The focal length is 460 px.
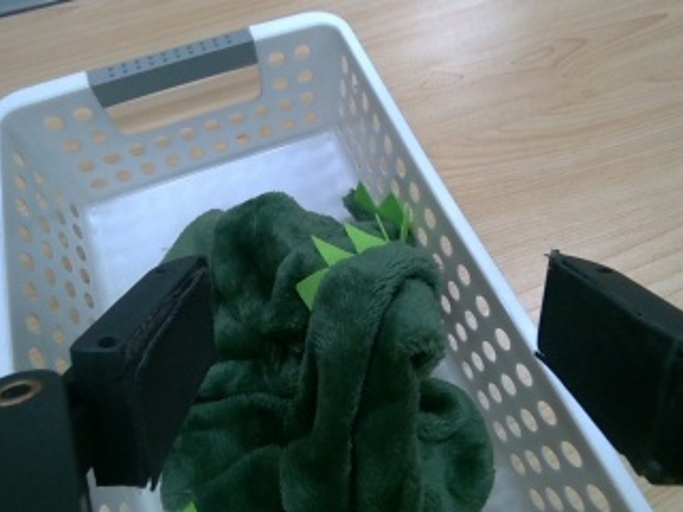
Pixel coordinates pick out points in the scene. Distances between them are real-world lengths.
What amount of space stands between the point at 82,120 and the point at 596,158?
288 millimetres

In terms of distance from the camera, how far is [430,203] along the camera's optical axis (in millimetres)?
188

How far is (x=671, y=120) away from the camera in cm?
29.8

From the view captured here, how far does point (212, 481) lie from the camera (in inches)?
6.49

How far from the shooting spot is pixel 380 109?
0.207m

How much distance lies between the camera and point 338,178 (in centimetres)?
27.5

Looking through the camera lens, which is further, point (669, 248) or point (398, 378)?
point (669, 248)

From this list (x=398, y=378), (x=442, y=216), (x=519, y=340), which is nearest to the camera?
(x=398, y=378)

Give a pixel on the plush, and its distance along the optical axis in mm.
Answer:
(346, 353), 133 mm

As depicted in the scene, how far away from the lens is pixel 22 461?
4.9 centimetres

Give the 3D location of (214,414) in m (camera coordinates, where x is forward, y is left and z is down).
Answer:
(0.177, 0.049, 0.062)

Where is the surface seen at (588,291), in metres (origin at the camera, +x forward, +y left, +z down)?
(0.084, -0.044, 0.006)

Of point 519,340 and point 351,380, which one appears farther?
point 519,340

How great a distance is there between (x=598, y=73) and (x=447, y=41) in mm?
104

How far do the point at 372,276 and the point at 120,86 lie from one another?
16.0 cm

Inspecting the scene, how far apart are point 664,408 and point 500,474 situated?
15.3cm

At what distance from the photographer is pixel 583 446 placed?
0.478ft

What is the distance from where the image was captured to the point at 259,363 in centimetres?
18.4

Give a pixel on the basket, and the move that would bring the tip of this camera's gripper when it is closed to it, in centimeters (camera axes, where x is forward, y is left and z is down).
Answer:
(186,65), offset (10.6, 8.1, -9.9)
